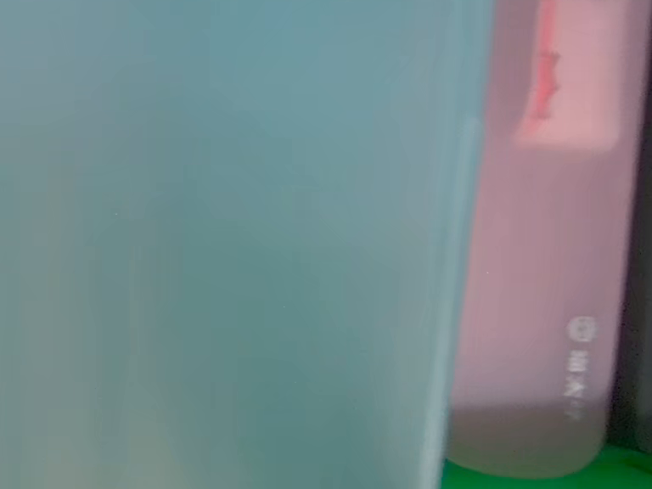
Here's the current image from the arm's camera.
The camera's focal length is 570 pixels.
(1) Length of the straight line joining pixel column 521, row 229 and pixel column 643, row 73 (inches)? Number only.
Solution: 3.0
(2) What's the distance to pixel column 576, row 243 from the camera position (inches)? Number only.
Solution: 10.4
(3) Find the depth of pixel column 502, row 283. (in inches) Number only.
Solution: 9.9
